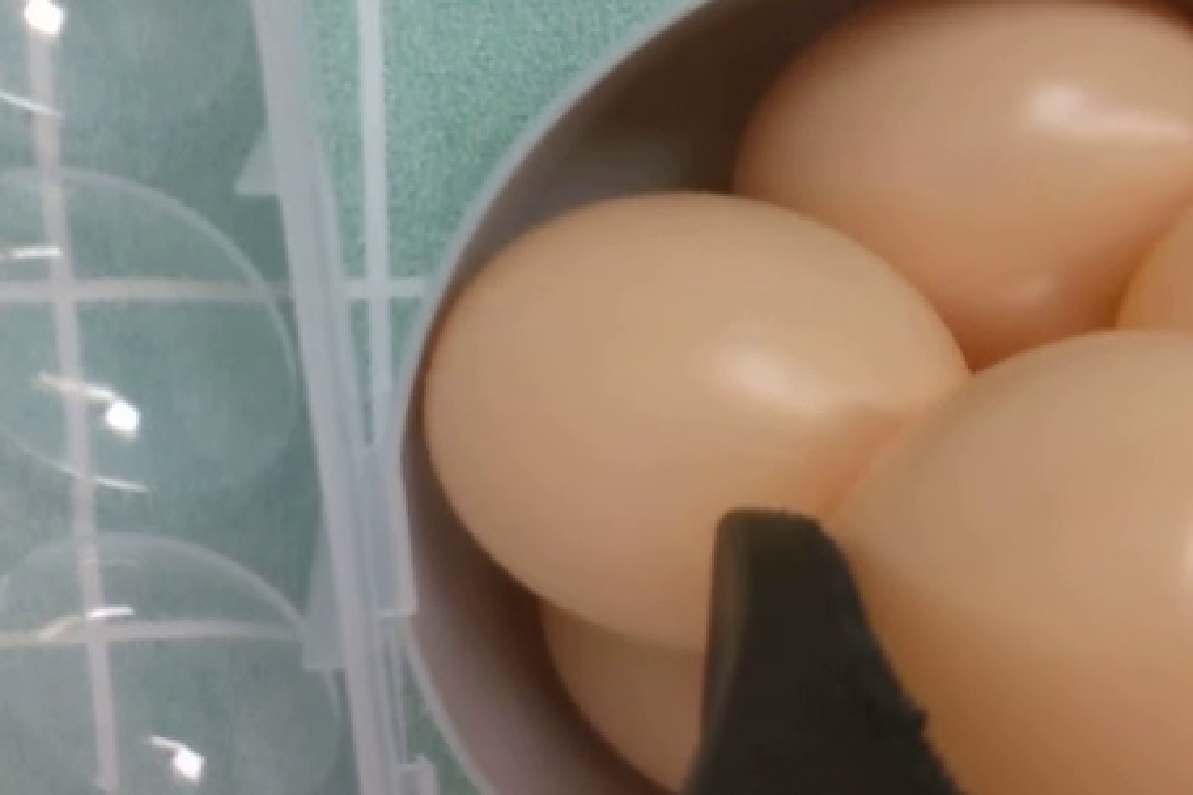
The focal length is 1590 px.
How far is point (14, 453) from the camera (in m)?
0.200
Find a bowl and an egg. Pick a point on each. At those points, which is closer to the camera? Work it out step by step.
Bowl: pixel (655, 124), depth: about 18.4 cm
Egg: pixel (998, 126), depth: about 15.4 cm
Comparison: 15.4 < 18.4
Closer: egg
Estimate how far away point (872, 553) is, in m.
0.116
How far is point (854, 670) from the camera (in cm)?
8.9
